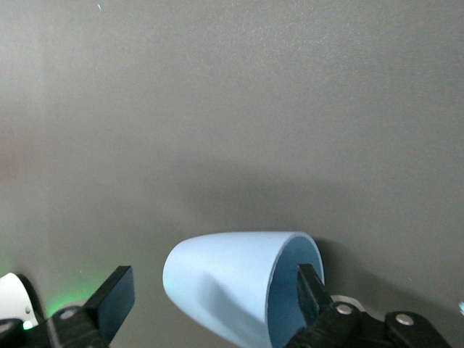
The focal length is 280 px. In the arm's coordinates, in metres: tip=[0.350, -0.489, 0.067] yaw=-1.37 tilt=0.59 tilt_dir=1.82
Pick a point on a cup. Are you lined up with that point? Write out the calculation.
Cup: pixel (224, 286)
Going straight down, the gripper lands at: (217, 282)
Error right in the picture ≈ 0.006 m
Error up in the picture ≈ -0.001 m
Picture right, in the arm's axes = (cos(yaw), sin(yaw)) = (cos(-1.37), sin(-1.37)) = (0.199, -0.980)
Picture up, in the arm's axes = (-sin(yaw), cos(yaw)) = (0.980, 0.199)
Move = error right × picture right + error up × picture up = 0.006 × (0.199, -0.980) + (-0.001) × (0.980, 0.199) = (0.000, -0.006) m
Target = tip + move = (0.350, -0.489) + (0.000, -0.006) = (0.350, -0.495) m
Length of the move = √(0.000² + (-0.006)²) = 0.006 m
Lined up (within 0.02 m)? 0.006 < 0.02, so yes
